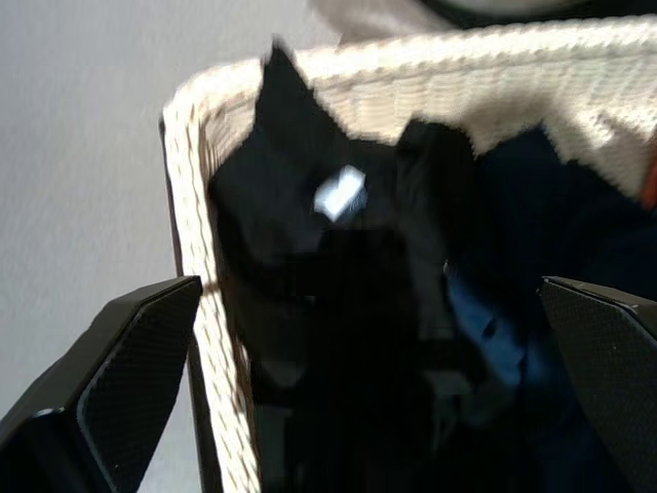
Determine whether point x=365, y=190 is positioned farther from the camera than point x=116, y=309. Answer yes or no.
Yes
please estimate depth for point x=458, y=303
217 mm
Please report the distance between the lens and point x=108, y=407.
67 mm
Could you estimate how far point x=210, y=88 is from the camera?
207 mm
